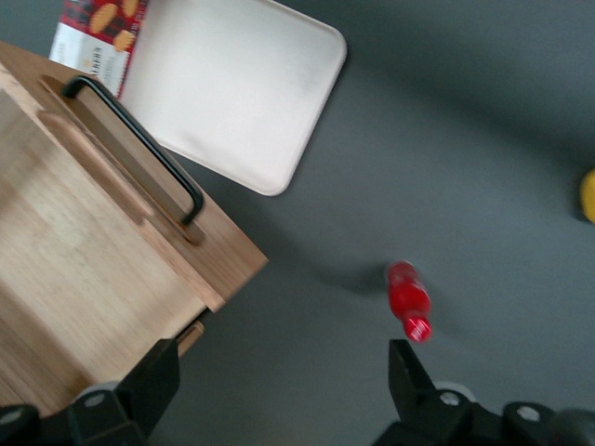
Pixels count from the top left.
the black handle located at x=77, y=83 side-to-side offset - left: 0.189 m
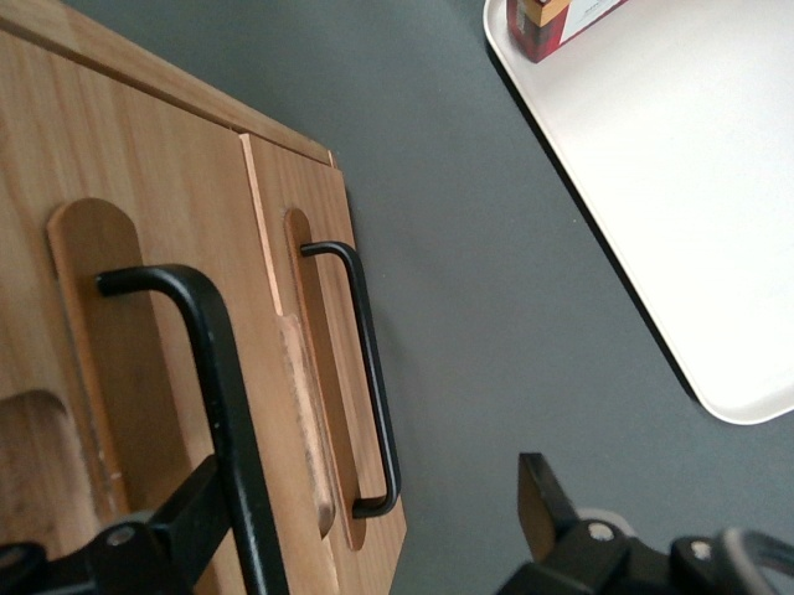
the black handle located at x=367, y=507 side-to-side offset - left: 0.012 m
